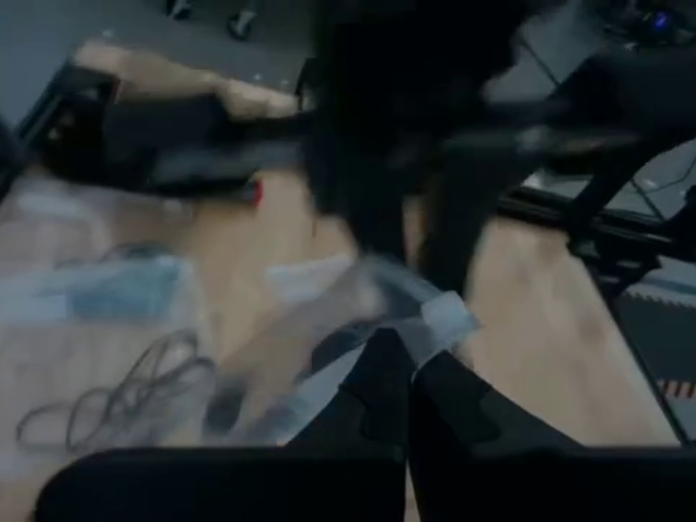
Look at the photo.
Of the spot at pixel 645,171 and the spot at pixel 596,163, which has the smaller depth?
The spot at pixel 596,163
the depth at the spot at pixel 106,176? [cm] A rough figure will do.
49 cm
How far does the camera sit from the spot at pixel 63,84? [cm] A rough figure will do.
55 cm
In this photo, does the spot at pixel 318,253 lie less than 80 cm from the point the shot was taken from? Return a boolean.
True
